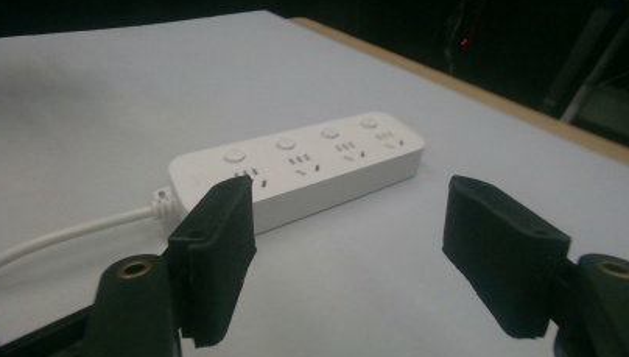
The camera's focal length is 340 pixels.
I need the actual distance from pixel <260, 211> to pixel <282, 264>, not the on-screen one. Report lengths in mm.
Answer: 36
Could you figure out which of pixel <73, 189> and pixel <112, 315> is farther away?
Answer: pixel <73, 189>
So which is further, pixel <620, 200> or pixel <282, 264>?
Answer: pixel <620, 200>
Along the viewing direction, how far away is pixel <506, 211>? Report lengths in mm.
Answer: 78
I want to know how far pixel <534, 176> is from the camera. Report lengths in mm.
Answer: 320
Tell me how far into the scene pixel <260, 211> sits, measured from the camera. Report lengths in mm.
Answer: 218
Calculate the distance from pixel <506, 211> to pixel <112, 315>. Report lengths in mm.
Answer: 82
